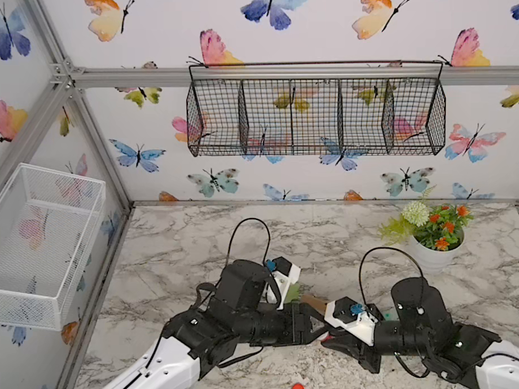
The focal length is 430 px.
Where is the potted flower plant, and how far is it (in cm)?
(432, 233), 99.5 cm
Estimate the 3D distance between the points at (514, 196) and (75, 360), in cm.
125.4
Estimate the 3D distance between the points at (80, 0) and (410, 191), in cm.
91.4
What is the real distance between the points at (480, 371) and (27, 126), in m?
0.90
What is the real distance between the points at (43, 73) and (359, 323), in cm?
85.6
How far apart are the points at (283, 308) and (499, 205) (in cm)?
83.9
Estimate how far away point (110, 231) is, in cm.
121.7
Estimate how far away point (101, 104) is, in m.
1.03
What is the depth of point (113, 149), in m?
1.12
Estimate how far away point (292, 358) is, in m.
0.93
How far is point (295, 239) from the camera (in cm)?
115.3
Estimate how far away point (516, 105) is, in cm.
104.2
